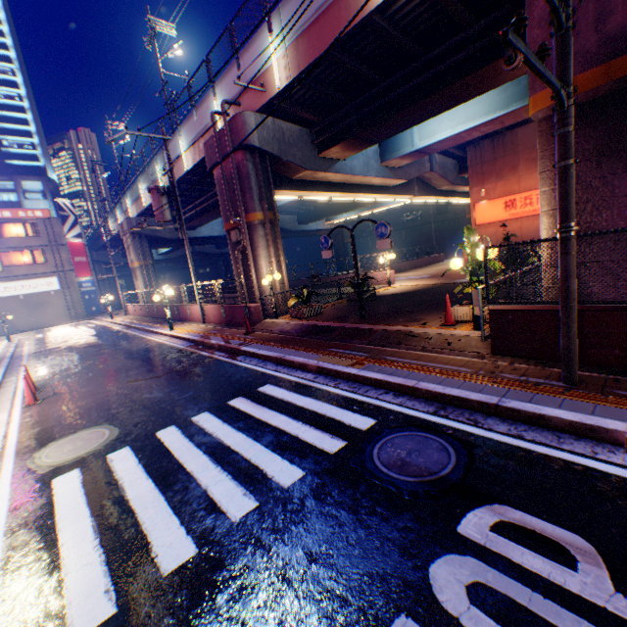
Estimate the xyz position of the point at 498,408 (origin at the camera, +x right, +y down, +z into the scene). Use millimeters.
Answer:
(2747, 1407, 4664)

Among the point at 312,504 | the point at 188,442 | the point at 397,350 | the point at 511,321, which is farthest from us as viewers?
the point at 397,350

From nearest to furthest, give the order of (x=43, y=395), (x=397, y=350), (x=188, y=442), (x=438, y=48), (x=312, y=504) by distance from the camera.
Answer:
(x=312, y=504) < (x=188, y=442) < (x=397, y=350) < (x=43, y=395) < (x=438, y=48)

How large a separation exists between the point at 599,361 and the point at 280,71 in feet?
45.4

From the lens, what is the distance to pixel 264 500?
12.3 feet

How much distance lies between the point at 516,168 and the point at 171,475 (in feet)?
84.2

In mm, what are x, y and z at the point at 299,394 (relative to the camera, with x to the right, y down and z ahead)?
(-300, 1707, 6621)

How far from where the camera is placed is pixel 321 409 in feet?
18.9

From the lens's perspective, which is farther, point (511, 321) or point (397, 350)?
point (397, 350)

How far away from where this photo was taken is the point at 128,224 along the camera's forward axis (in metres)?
30.1

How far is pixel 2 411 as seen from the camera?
8383 mm

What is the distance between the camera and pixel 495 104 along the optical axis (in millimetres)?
14734

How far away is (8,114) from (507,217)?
7681 cm

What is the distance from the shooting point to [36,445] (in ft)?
20.1

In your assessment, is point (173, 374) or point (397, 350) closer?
point (397, 350)

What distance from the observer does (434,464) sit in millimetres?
3893

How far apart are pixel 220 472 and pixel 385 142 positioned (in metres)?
20.3

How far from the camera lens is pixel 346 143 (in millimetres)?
15203

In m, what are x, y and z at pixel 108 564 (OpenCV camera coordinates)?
(-2.08, 2.55, 3.18)

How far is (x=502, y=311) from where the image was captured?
6.14 meters

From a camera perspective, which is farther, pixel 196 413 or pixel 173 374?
pixel 173 374

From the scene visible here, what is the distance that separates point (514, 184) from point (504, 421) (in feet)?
73.5

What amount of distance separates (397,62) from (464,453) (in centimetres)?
1386
